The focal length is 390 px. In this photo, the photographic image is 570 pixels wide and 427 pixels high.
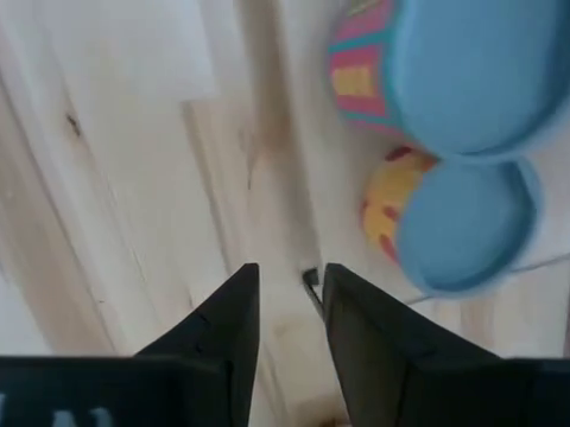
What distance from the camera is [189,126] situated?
194 millimetres

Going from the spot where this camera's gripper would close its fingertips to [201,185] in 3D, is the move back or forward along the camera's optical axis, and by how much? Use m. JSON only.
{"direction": "forward", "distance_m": 0.097}

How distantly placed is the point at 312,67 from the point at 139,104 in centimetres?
8.9

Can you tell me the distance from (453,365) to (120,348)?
0.220 m

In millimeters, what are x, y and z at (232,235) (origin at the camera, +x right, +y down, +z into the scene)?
(-31, 13, 221)

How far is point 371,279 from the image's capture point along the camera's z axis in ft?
0.835

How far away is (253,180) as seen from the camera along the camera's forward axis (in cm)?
21.3

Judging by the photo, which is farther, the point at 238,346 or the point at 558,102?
the point at 558,102

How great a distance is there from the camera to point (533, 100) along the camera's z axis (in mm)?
128

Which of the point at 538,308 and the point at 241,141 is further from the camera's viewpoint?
the point at 538,308

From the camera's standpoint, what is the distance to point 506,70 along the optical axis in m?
0.125

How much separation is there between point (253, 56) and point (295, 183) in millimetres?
70

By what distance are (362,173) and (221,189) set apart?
0.082 m

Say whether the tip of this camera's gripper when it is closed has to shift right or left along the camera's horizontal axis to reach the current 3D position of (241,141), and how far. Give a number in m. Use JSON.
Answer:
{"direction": "left", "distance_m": 0.026}

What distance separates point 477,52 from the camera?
12.2 cm

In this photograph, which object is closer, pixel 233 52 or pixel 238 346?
pixel 238 346

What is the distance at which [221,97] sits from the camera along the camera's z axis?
7.62 inches

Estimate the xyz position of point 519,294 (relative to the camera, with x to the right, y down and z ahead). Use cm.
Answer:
(16.9, 5.9, 29.0)

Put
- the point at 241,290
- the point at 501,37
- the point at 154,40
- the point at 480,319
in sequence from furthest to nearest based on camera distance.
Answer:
the point at 480,319 → the point at 154,40 → the point at 501,37 → the point at 241,290

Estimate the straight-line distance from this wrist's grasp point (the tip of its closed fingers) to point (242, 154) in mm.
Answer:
112

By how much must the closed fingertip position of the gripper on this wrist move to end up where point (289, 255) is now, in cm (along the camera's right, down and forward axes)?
(0.0, 0.6, 12.5)

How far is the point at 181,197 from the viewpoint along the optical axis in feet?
0.676

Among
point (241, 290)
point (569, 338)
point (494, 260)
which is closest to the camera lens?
point (241, 290)

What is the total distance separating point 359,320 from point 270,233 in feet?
0.492

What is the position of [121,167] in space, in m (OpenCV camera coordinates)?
(-0.084, -0.023, 0.193)

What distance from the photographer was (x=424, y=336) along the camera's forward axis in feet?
0.221

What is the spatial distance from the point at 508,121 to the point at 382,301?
0.088 m
